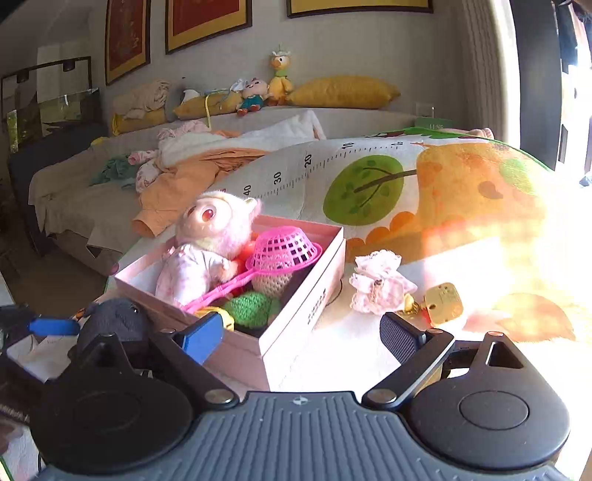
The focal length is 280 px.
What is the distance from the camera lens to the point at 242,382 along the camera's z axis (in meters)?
0.22

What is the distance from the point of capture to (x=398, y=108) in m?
1.04

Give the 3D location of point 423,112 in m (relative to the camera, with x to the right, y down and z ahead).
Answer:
(0.536, -0.600, 1.008)

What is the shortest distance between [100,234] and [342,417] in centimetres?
116.2

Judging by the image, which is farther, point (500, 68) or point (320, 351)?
point (500, 68)

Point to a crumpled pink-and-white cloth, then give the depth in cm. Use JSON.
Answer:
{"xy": [381, 283], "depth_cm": 28.2}

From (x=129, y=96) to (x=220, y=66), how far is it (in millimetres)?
691

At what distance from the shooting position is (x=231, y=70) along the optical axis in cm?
123.8

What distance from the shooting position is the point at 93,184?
4.158 feet

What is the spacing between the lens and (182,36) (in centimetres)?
121.4

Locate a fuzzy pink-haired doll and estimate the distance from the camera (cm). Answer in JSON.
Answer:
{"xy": [207, 244], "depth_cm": 27.2}

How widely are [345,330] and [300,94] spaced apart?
3.337ft

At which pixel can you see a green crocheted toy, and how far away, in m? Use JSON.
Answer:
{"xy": [252, 309], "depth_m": 0.247}

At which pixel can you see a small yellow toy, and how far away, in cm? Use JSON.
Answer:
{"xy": [442, 303], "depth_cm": 25.4}

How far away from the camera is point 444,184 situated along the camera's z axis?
1.127 ft

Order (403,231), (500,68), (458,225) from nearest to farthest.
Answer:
(458,225)
(403,231)
(500,68)

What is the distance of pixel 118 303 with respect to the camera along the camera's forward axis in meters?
0.21

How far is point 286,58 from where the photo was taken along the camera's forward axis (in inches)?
42.78

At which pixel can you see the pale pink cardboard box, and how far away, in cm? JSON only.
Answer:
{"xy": [296, 326], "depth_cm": 23.0}

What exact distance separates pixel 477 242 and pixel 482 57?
657 millimetres

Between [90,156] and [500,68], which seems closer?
[500,68]

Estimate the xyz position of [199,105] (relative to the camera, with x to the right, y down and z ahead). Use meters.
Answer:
(-0.513, -0.735, 1.196)

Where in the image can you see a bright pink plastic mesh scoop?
(285,252)
